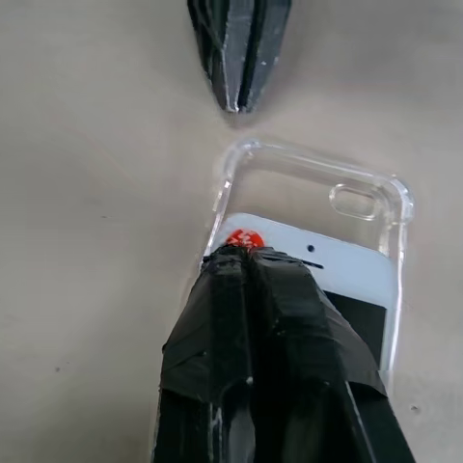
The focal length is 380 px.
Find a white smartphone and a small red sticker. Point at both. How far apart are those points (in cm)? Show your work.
White smartphone: pixel (357, 277), depth ≈ 9.9 cm
Small red sticker: pixel (247, 238), depth ≈ 10.0 cm
Offset in the image plane ≈ 3.0 cm
Depth offset = 10.0 − 9.9 = 0.1 cm
Distance = √(offset in the image plane² + depth offset²) = √(3.0² + 0.1²) = 3.0 cm
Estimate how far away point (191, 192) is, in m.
0.104
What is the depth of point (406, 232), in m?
0.110
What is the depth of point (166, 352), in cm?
6.4
